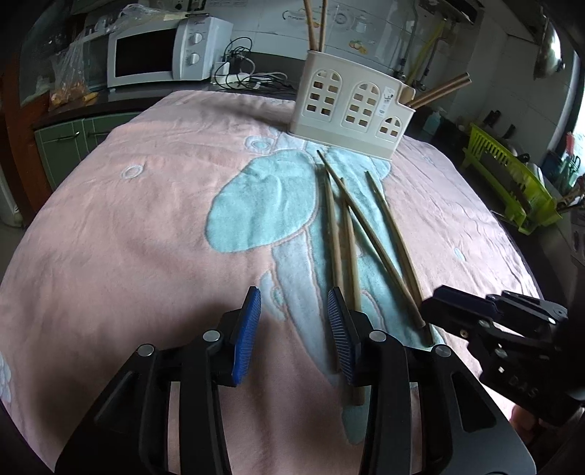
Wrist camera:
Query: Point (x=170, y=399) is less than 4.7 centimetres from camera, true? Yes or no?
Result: No.
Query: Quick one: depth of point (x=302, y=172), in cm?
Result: Roughly 25.8 centimetres.
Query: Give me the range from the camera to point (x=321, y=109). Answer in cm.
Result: Roughly 30.0 centimetres.
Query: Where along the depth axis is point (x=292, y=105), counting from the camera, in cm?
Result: Roughly 47.5 centimetres.
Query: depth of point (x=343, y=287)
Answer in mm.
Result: Roughly 165 millimetres.
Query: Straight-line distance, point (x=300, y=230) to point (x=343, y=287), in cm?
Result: Roughly 6.2 centimetres.
